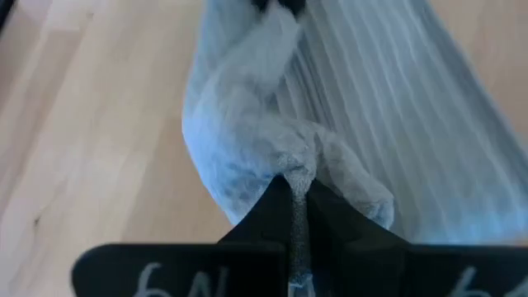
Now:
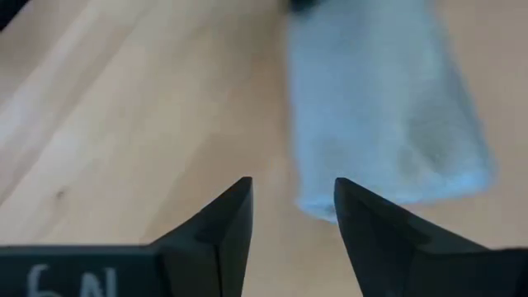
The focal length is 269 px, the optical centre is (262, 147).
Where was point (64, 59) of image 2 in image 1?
[14, 81]
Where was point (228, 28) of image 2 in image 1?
out of view
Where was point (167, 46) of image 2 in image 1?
[103, 33]
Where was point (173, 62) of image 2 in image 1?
[111, 47]
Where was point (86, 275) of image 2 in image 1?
on the gripper
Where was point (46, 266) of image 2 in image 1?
on the gripper
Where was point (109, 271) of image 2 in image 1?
on the gripper
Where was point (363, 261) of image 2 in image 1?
on the gripper
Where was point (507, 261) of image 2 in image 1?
on the gripper
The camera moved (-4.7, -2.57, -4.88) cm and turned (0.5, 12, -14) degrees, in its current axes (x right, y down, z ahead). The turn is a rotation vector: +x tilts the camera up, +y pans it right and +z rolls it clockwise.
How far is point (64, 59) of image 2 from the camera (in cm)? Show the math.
In image 1: (14, 81)
Lens distortion: small
Without the rotation = (14, 81) rotated by (-0.5, -12, 14) degrees = (-83, -14)
Disparity in x = -83 − 64 = -147 px
Pixels from centre = -83 − 262 = -345 px
Depth = (focal length × move right − pixels from centre × move ahead) ÷ disparity = (269 × (-4.7) − (-345) × (-4.88)) ÷ (-147) = (-1264.3 − 1683.6) ÷ (-147) = -2947.9 ÷ (-147) = 20.1 cm
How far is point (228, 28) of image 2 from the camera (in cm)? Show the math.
In image 1: out of view, so can't triangulate
Depth by eye ≈ 20.7 cm
